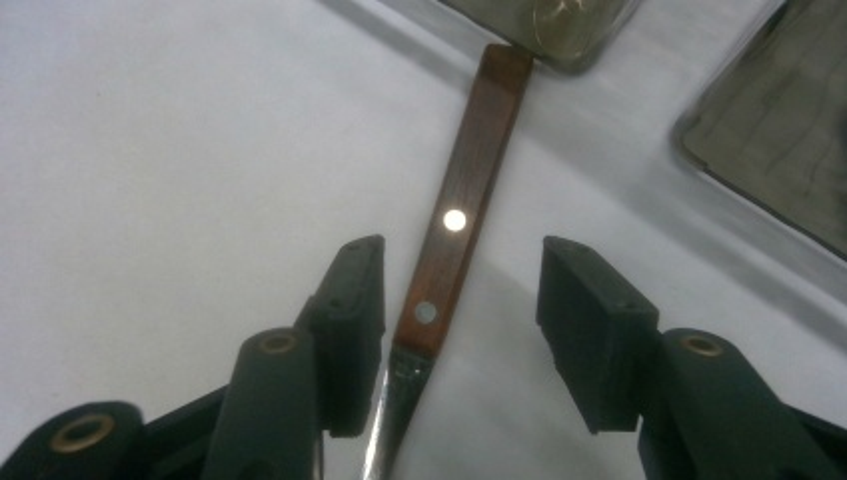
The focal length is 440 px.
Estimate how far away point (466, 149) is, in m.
0.129
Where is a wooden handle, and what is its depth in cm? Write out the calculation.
Position in the image: (504, 73)
Endpoints: (414, 350), (512, 47)
Span in the image = √((512 − 414)² + (350 − 47)²) = 318 px
Physical span ≈ 9.7 cm
Depth = focal length × physical span / span in the image = 440 × 9.7 / 318 = 13.4 cm
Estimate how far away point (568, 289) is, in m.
0.084
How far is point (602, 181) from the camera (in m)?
0.133
